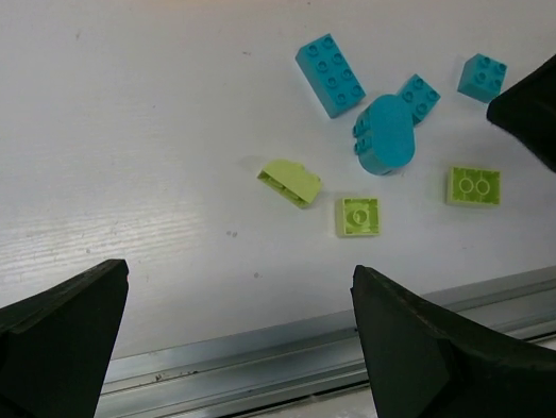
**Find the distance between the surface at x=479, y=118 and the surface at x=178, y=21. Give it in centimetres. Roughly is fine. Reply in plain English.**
Straight-line distance, the surface at x=479, y=118 to the surface at x=178, y=21: 29 cm.

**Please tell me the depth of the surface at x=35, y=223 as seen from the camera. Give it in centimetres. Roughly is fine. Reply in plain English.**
The surface at x=35, y=223 lies at roughly 32 cm from the camera.

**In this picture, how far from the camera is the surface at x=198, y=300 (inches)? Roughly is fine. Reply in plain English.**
The camera is separated from the surface at x=198, y=300 by 13 in.

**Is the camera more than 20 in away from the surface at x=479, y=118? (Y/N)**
N

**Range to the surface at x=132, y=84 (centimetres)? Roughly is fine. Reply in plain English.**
The range from the camera to the surface at x=132, y=84 is 35 cm.

